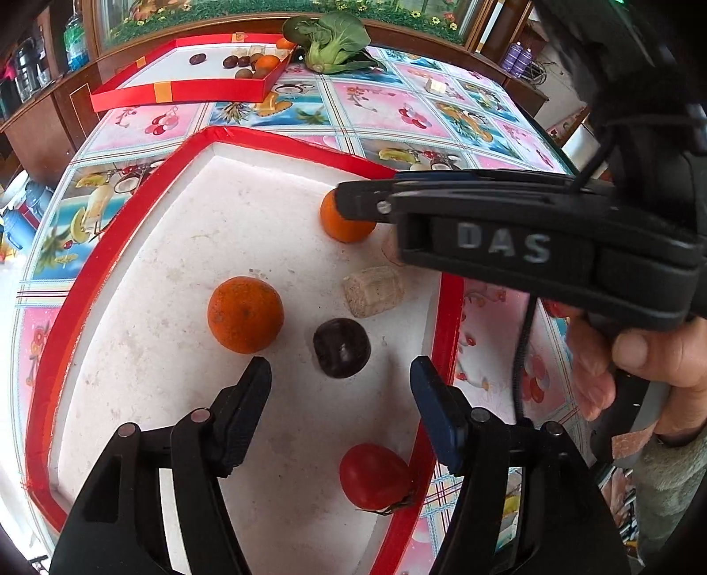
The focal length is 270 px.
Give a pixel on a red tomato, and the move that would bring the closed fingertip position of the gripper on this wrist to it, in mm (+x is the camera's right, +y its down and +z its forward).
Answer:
(376, 477), offset (16, 44, -35)

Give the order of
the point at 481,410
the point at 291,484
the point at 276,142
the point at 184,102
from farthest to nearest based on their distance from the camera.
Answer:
the point at 184,102 → the point at 276,142 → the point at 291,484 → the point at 481,410

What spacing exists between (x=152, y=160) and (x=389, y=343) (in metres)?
0.247

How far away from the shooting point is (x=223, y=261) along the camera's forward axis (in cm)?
15.1

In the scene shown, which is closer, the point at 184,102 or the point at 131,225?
the point at 131,225

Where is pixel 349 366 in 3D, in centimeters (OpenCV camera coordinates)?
(0.4, 3.5, 12.1)

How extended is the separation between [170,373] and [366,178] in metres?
0.175

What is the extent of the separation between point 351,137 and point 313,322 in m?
0.182

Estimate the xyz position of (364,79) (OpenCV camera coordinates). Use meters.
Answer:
(0.036, -0.305, 0.308)

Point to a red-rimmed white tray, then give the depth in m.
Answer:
(133,230), 0.133 m

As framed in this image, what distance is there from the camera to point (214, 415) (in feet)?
0.241

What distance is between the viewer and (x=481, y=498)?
1.64 inches

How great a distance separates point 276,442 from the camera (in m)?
0.115

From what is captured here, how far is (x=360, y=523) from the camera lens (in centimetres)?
10.2

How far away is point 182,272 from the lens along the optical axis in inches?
5.61

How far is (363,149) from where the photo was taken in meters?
0.223

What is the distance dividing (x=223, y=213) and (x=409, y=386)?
0.158m

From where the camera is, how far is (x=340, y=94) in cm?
27.2

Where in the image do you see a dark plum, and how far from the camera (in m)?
[341, 347], 0.120 m

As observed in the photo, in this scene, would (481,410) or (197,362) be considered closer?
(481,410)

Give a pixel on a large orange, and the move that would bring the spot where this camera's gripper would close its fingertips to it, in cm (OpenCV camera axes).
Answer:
(245, 314), offset (-4.0, -2.4, -2.0)
